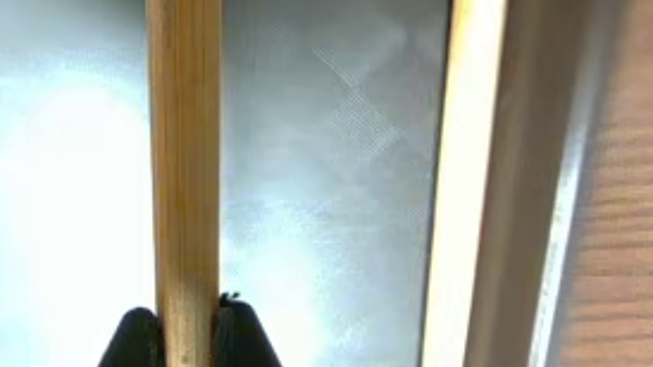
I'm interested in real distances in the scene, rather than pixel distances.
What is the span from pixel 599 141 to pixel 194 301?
0.092 m

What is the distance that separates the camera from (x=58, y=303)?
0.152 m

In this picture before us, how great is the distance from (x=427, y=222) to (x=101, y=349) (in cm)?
7.0

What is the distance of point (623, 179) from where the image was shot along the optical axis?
157 millimetres

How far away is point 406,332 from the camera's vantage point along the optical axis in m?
0.166

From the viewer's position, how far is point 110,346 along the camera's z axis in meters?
0.081

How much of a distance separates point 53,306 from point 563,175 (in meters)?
0.101

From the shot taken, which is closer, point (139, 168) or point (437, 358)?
point (139, 168)

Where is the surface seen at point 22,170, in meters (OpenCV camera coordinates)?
(-0.057, -0.002, 0.138)

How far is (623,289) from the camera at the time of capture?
16.9 cm

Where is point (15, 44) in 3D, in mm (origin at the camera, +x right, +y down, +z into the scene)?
(-54, -24, 126)

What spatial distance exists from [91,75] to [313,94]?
0.040 meters

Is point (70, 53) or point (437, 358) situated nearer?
point (70, 53)

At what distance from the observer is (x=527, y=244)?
0.161 m

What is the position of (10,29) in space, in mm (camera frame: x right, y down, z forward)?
(-54, -26, 125)

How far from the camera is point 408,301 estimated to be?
16.3cm

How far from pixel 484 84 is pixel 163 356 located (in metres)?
0.084

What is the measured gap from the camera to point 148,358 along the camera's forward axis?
78 mm

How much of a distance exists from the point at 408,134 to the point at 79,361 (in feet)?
0.267

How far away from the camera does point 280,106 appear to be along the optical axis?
0.139 meters

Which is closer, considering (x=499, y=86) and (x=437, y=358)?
(x=499, y=86)
